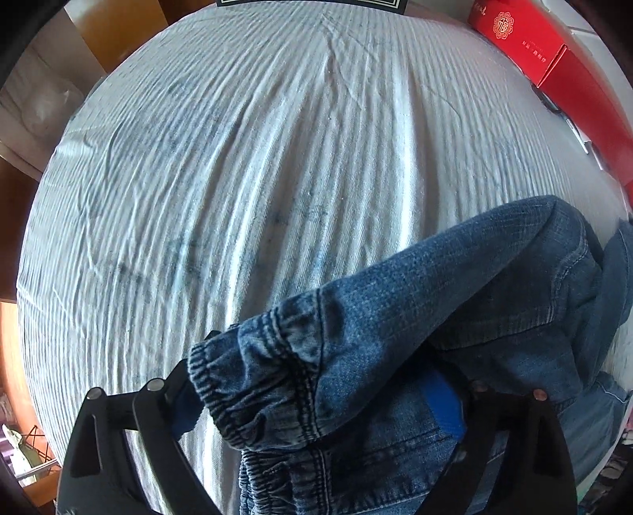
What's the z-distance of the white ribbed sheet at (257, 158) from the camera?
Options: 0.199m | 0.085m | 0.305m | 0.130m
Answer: 0.130m
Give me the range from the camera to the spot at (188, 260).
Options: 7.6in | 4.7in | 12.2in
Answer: 4.7in
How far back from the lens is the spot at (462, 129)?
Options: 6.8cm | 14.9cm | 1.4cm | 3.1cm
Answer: 14.9cm
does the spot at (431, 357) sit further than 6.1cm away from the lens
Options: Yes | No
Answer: Yes
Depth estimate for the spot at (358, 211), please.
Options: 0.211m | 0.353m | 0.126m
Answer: 0.126m
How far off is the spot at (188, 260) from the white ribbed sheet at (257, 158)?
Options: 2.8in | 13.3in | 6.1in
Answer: 2.8in
